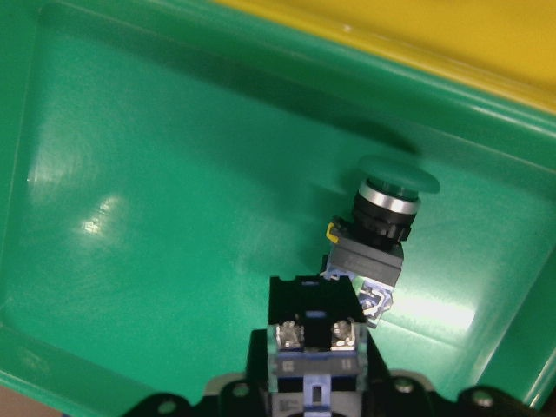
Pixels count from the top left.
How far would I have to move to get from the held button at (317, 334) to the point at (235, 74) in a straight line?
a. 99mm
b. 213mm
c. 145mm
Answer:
c
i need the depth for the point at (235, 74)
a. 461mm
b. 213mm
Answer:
b
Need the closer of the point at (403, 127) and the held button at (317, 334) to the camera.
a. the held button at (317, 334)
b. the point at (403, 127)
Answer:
a
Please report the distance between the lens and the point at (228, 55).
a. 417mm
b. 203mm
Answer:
b
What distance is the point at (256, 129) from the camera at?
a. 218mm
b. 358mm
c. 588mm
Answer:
a
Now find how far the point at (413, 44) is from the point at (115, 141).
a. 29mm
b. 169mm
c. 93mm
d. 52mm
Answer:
b
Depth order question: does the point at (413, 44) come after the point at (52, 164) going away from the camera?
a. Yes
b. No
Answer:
b
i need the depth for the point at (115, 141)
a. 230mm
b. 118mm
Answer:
a
